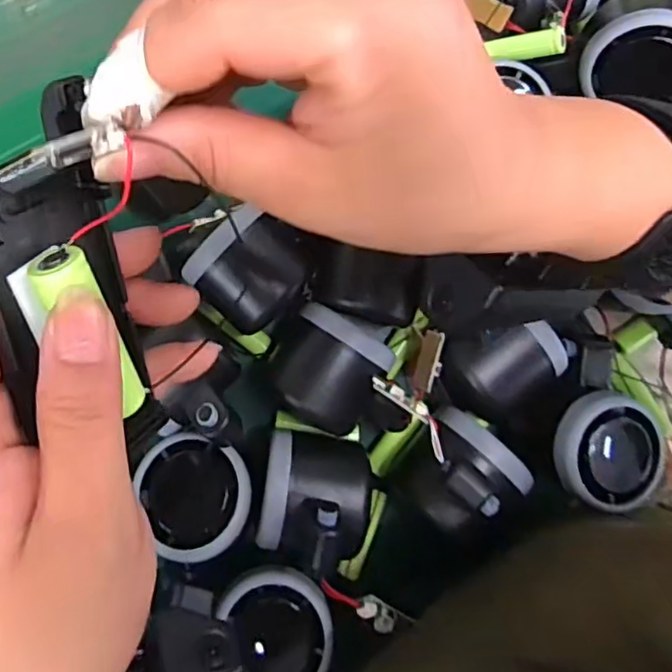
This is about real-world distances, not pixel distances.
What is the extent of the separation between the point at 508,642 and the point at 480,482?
0.247ft

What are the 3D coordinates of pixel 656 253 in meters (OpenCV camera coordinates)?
(0.090, -0.026, 0.186)

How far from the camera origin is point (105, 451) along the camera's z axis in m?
0.138

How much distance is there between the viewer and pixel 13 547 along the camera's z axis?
13.1cm

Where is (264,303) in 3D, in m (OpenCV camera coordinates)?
(-0.040, -0.020, 0.322)

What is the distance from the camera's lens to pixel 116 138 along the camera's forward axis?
4.61 inches

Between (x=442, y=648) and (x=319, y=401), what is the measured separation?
0.109 meters

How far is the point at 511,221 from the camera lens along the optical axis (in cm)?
15.3

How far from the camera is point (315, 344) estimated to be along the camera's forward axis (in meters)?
0.328

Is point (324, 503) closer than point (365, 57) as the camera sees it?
No

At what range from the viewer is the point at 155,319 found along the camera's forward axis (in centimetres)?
17.6

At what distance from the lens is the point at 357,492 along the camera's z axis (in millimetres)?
326

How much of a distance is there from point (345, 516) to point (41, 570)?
20.5 cm

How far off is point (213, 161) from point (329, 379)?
204 millimetres

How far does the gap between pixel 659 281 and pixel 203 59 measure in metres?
0.150

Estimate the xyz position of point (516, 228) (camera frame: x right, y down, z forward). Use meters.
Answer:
(0.044, -0.029, 0.156)

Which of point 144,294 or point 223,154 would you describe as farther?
point 144,294

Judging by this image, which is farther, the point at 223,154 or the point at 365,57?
the point at 223,154

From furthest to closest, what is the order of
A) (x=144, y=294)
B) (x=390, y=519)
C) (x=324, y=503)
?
(x=390, y=519), (x=324, y=503), (x=144, y=294)

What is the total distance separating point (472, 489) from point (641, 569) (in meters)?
0.077

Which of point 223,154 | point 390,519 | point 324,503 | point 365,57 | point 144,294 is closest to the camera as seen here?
point 365,57

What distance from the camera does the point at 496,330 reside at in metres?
0.336

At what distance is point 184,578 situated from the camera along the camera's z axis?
13.68 inches
